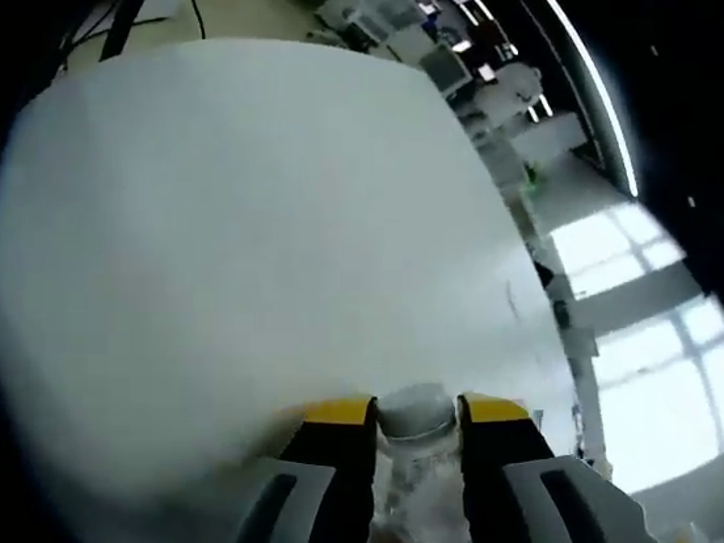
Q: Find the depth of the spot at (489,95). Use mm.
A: 1839 mm.
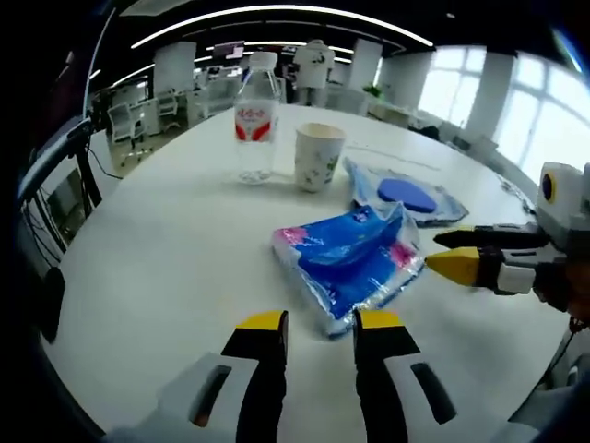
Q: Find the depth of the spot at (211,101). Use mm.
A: 1957 mm.
